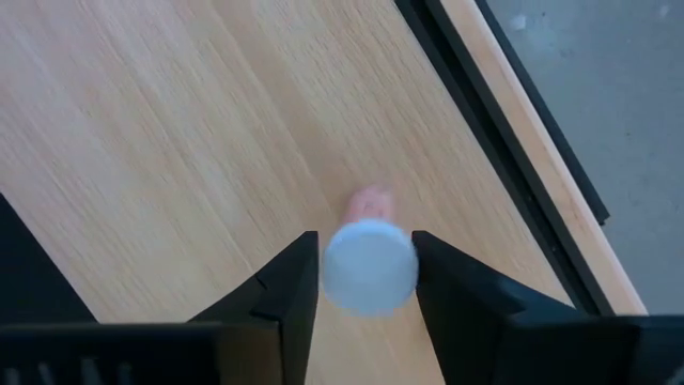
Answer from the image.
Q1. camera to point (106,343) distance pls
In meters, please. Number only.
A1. 0.034

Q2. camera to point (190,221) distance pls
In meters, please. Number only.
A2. 0.158

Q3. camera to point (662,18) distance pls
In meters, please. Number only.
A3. 0.952

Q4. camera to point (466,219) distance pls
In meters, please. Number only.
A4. 0.153

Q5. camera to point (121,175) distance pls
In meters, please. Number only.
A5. 0.156

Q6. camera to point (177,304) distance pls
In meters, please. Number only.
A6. 0.164

